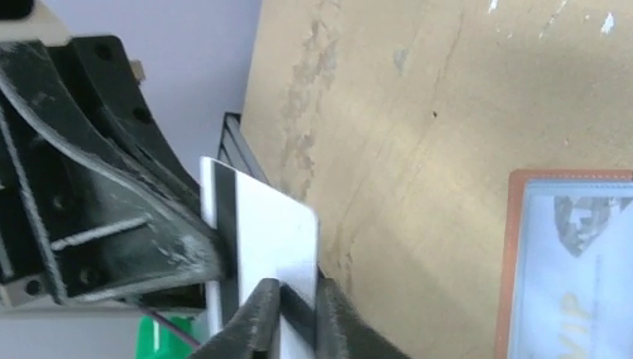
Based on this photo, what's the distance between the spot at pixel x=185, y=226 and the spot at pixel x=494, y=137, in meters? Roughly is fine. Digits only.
0.16

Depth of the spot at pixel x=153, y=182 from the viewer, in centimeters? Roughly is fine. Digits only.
18

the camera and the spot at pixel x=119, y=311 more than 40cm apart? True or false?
true

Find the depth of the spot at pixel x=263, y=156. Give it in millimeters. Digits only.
608

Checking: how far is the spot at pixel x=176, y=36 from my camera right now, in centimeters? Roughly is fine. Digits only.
68

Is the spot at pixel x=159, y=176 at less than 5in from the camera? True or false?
false

